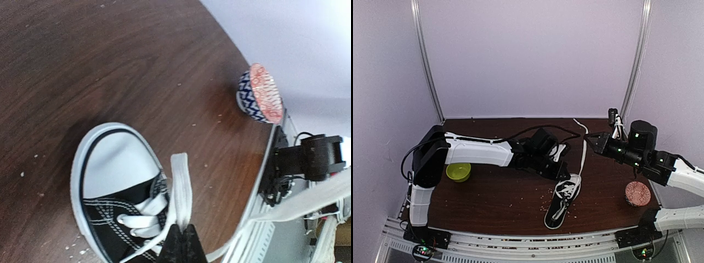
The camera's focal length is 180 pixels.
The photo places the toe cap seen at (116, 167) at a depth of 14 centimeters.
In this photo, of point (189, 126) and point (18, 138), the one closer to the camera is point (18, 138).
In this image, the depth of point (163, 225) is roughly 14 centimeters.
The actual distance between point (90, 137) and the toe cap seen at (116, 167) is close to 3 centimeters.
